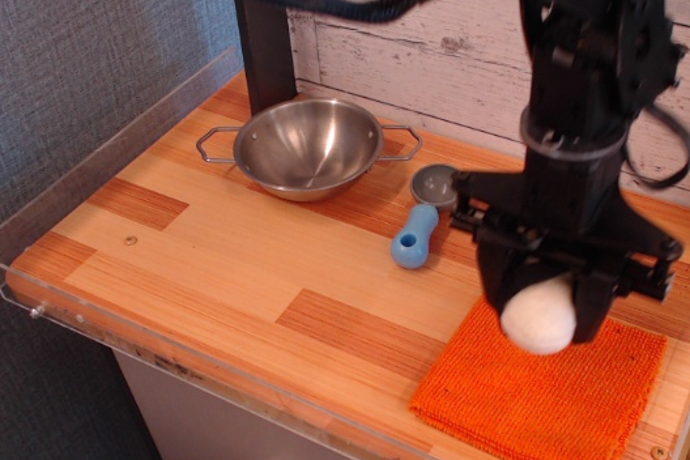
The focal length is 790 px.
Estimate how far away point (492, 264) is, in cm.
36.0
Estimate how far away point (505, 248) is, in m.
0.351
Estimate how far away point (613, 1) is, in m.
0.249
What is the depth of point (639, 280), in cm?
33.4
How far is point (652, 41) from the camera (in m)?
0.269
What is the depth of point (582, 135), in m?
0.289
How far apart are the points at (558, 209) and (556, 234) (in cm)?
1.2
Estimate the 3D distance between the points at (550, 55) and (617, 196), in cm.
8.5
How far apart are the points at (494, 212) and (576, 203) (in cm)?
4.7
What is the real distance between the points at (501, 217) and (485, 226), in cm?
0.8
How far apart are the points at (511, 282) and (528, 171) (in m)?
0.078
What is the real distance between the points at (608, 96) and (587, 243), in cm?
8.2
